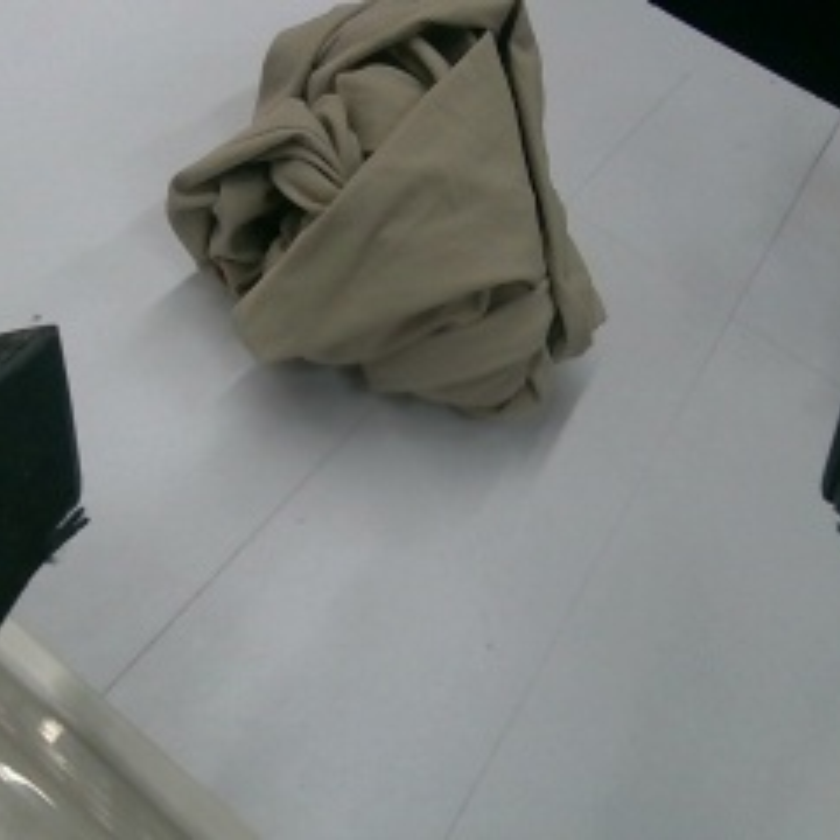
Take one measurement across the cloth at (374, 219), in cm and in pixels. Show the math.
Physical size: about 12.0 cm
Edges: (197, 264), (547, 176)
Size in the image = sqrt((547 - 197)^2 + (264 - 176)^2) = 361 px
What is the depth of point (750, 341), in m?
0.341
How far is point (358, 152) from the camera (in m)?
0.234
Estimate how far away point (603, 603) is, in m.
0.247
